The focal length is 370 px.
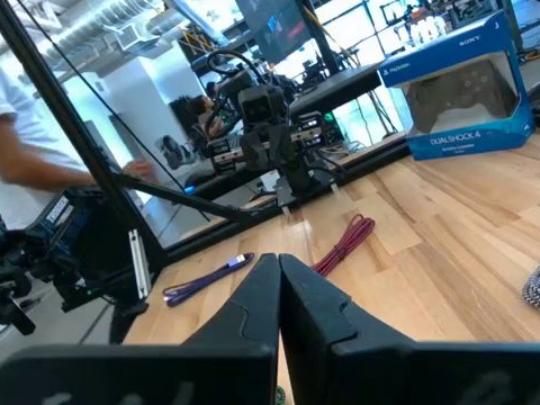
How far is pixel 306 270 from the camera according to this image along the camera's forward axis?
9.3 cm

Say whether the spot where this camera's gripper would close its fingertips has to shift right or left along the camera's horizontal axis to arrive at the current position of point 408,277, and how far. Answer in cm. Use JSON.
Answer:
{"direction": "right", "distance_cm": 14.7}

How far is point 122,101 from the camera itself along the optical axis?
438.0 cm

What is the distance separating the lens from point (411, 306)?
0.364 m

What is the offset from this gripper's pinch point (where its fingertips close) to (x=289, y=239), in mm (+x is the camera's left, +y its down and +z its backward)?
(-30, 44, -529)

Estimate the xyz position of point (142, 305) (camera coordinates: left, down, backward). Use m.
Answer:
(0.236, 0.190, -0.655)

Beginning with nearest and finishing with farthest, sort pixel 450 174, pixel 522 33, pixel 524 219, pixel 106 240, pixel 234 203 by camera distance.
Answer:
1. pixel 524 219
2. pixel 450 174
3. pixel 106 240
4. pixel 234 203
5. pixel 522 33

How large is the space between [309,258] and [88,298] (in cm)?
60.2

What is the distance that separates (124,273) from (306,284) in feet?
2.798

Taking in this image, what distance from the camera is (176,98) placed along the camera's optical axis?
179.12 inches

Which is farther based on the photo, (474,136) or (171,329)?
(474,136)

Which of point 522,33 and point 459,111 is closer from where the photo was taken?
point 459,111

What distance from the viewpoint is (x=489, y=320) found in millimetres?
310

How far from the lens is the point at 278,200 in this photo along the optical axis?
77.8 cm

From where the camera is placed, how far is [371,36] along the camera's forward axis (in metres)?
4.003

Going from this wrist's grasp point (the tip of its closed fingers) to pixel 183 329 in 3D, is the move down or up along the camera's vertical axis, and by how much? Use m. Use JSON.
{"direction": "down", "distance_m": 0.166}

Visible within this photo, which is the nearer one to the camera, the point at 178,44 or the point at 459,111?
the point at 459,111

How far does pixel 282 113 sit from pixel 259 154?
96 mm

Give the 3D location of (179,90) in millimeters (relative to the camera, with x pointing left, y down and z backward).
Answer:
(1157, -1422, -4564)

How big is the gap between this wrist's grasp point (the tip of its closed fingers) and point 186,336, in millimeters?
441

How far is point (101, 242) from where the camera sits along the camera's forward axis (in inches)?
34.80

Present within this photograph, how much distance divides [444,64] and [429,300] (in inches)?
15.06

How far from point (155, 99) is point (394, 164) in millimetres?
4315

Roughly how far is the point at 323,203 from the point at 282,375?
412 mm

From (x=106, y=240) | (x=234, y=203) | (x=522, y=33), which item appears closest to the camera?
(x=106, y=240)

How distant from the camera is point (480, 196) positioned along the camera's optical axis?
19.13 inches

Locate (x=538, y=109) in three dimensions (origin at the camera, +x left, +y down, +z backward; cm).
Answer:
(-41.9, -14.5, -59.7)
